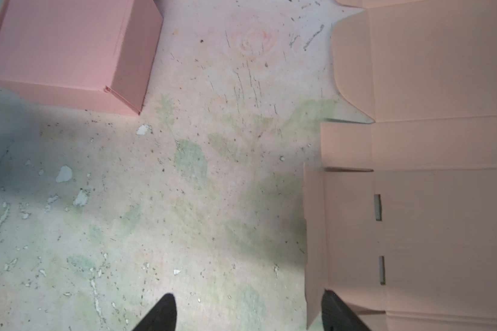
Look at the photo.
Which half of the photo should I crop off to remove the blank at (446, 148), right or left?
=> right
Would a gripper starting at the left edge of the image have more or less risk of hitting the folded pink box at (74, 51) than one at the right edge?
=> more
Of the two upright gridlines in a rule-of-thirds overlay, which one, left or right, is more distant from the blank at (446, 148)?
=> left
